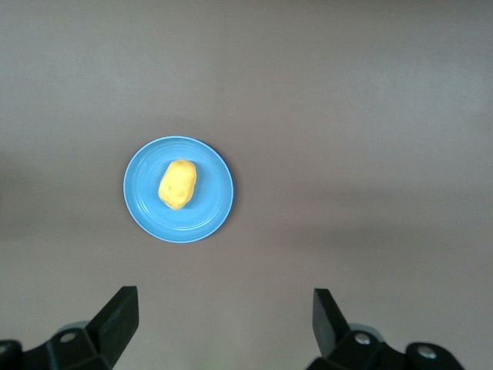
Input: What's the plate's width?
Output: 19.9 centimeters
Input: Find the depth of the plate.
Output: 56.7 centimeters
